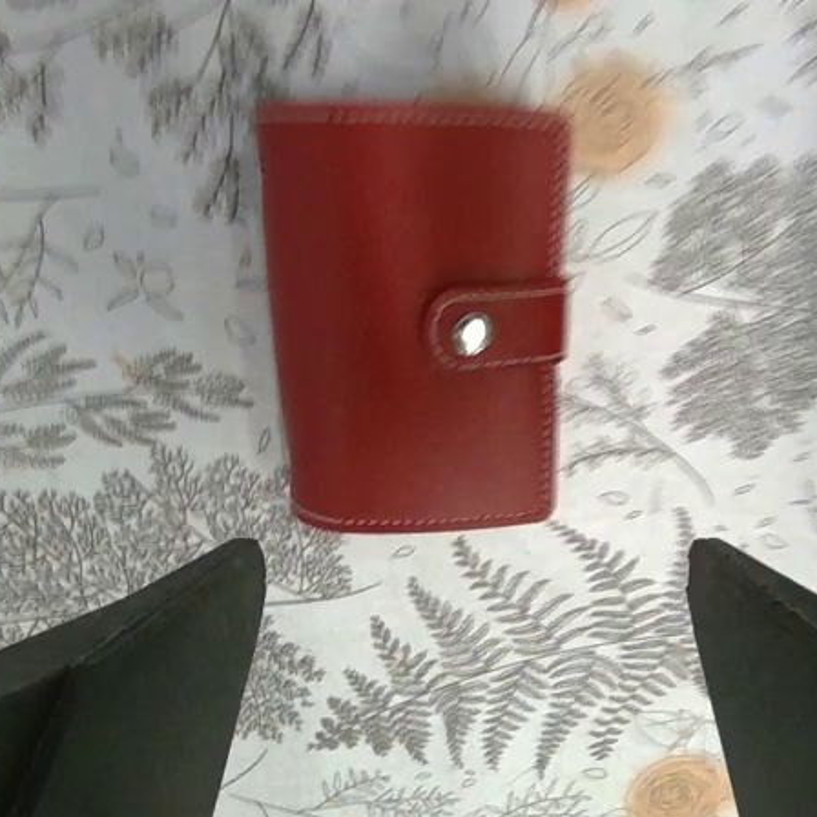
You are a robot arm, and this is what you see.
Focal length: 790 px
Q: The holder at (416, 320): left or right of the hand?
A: That's left.
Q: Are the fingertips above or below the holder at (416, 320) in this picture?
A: The fingertips appear below the holder at (416, 320) in the picture.
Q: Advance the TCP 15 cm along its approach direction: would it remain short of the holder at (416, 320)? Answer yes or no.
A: no
